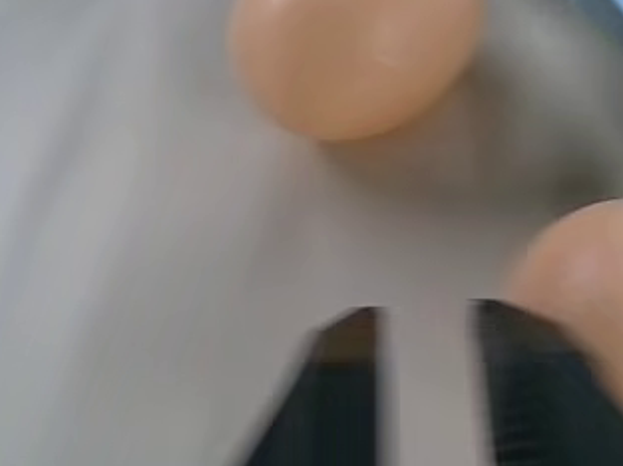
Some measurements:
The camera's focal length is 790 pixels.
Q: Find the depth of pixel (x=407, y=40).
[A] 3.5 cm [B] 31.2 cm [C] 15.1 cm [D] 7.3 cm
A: [C] 15.1 cm
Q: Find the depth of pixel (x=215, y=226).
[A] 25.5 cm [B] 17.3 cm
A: [B] 17.3 cm
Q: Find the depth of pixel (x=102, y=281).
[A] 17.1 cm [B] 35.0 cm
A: [A] 17.1 cm
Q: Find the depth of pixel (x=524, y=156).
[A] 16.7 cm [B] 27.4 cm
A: [A] 16.7 cm
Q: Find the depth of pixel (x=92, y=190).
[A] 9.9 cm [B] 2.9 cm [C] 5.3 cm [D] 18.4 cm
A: [D] 18.4 cm
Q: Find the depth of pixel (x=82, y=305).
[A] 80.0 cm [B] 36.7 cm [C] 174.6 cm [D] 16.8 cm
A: [D] 16.8 cm
